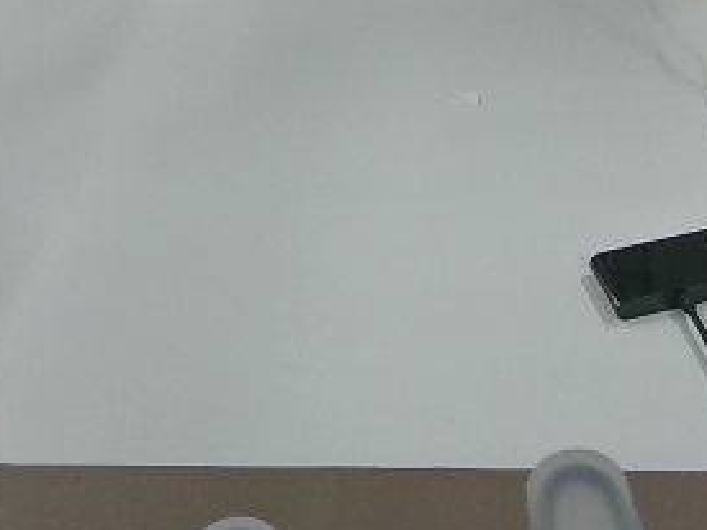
Question: Is it the case that the spot at pixel (376, 99) lies farther from the camera than the spot at pixel (140, 379)? Reply YES or NO.
Answer: YES

Question: Quick one: depth of the spot at pixel (3, 371)? [cm] Leave out the unit.
Answer: 66.4

Question: Is the spot at pixel (307, 289) less than 30 cm out from the lens? Reply YES or NO.
Answer: NO

Question: What is the distance between the camera and the spot at pixel (268, 240)? [cm] Leave out the unit.
Answer: 72.4

Question: How much distance separates the camera from the spot at pixel (201, 340)? [cm] Leave out the unit.
Answer: 66.3

